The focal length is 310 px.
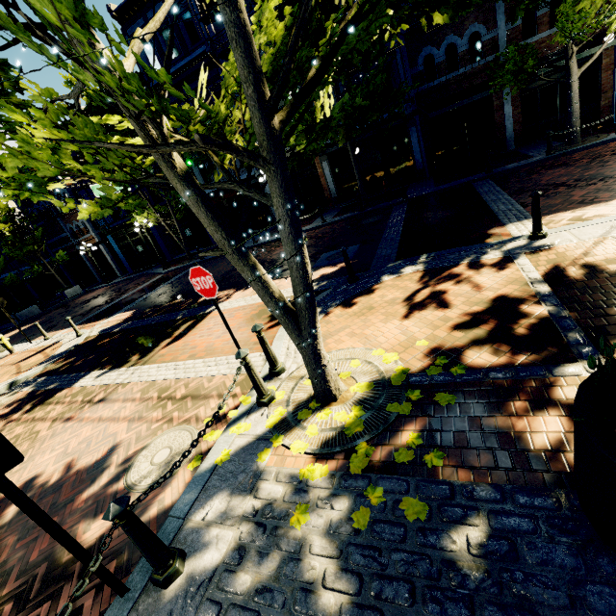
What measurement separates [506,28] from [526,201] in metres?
11.0

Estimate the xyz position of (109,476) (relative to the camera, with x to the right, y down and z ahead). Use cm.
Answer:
(-276, 234, 427)

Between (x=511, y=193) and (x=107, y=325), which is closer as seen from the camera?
(x=511, y=193)

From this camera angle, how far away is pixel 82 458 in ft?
16.0

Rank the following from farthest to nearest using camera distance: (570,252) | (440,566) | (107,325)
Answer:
(107,325)
(570,252)
(440,566)

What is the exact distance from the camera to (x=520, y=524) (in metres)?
2.12

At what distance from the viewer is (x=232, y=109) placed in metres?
4.11

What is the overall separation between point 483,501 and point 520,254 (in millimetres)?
4722

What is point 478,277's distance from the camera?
17.5ft

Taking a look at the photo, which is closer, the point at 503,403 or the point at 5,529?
the point at 503,403

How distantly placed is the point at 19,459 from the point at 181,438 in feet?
8.16

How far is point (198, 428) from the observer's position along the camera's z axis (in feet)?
14.8

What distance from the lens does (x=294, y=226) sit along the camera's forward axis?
2971mm

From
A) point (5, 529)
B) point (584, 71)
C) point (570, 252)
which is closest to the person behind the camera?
point (5, 529)

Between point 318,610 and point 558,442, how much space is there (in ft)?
7.37

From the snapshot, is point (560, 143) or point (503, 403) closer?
point (503, 403)

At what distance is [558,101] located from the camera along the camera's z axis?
14.2 m

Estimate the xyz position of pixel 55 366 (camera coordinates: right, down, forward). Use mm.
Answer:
(-8203, 1891, 10000)

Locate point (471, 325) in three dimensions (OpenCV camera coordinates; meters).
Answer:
(2.24, 0.24, 4.23)

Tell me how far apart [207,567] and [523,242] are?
6910 millimetres

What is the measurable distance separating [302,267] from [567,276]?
4.06m

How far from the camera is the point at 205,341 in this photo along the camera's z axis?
743cm

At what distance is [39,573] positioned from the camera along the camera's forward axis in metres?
3.28
